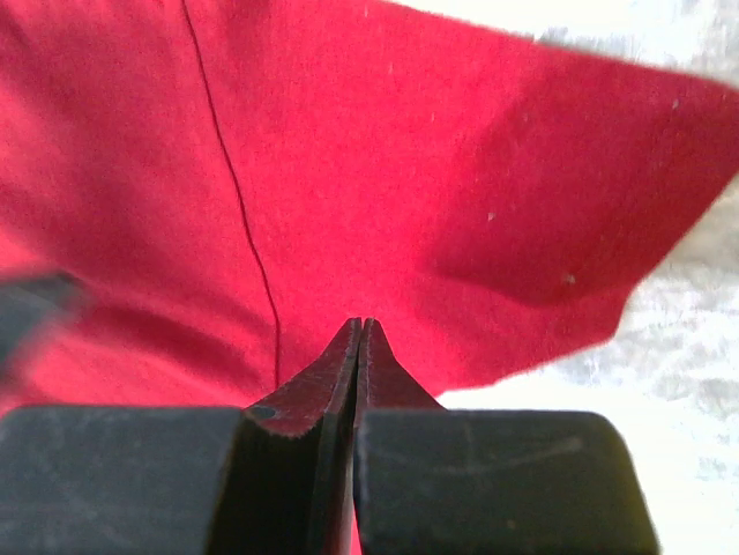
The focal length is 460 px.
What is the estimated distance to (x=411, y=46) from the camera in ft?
0.453

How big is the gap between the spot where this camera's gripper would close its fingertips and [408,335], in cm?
4.5

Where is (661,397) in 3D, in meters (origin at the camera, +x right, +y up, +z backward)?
(0.110, -0.048, -0.176)

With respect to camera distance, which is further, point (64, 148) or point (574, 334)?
point (64, 148)

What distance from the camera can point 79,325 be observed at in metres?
0.239

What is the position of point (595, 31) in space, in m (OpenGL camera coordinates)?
(0.060, 0.067, -0.124)

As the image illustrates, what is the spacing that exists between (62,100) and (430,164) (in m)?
0.152

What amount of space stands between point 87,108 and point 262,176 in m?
0.079

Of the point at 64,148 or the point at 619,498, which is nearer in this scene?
the point at 619,498

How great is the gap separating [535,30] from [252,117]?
9.7 cm

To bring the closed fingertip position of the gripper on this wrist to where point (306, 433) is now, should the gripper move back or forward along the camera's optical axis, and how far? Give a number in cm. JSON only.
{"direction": "back", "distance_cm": 10.4}

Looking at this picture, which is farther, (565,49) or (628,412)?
(628,412)

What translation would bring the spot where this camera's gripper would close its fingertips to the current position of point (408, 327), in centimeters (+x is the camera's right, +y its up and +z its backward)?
(1.8, -0.3, -3.9)

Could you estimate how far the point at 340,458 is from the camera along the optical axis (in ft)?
0.150

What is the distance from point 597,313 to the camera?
16.4 cm

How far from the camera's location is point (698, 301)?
0.153 m

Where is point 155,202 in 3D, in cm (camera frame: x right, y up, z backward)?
(-9.6, 3.1, -19.4)

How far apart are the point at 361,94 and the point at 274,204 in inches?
2.20

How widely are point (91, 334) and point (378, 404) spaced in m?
0.221

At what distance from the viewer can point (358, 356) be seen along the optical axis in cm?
11.0

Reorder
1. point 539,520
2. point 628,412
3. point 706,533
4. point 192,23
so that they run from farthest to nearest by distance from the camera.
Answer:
point 706,533
point 628,412
point 192,23
point 539,520

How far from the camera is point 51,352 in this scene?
26.3cm

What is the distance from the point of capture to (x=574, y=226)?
0.493 ft

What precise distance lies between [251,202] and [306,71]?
5.7 centimetres

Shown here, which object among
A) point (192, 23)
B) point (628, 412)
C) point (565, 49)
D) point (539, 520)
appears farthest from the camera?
point (628, 412)

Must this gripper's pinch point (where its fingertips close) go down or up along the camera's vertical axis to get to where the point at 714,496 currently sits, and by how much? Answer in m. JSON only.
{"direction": "down", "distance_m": 0.076}

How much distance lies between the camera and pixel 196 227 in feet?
0.637
